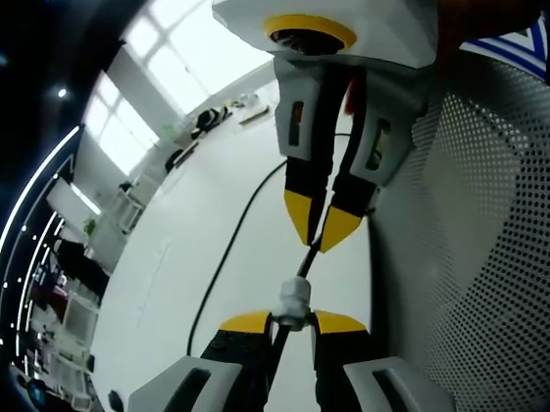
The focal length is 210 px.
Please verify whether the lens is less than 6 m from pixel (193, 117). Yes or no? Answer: Yes
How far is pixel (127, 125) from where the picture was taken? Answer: 2.63 m
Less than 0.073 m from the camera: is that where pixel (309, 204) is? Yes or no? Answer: No
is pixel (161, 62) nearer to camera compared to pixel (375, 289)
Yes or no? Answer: No
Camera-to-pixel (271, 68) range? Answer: 1.89 m
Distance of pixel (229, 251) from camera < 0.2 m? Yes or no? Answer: No
